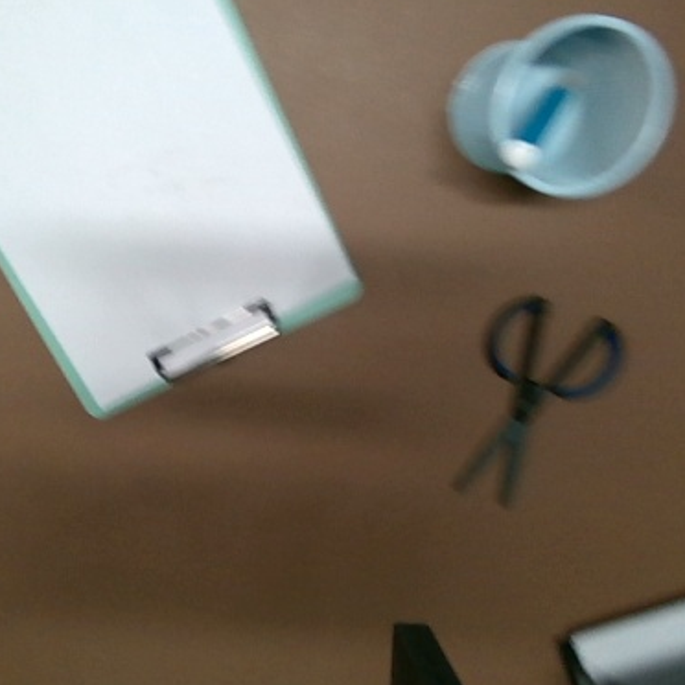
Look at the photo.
Gripper-to-blue marker @ (520, 151) alignment offset, please.
The sideways and vertical offset from the gripper's axis to the blue marker @ (520, 151) is 0.159 metres to the right and 0.153 metres up.
Still short of the blue marker @ (520, 151) after the jaws advance 0.1 metres straight ahead? Answer yes or no.
yes
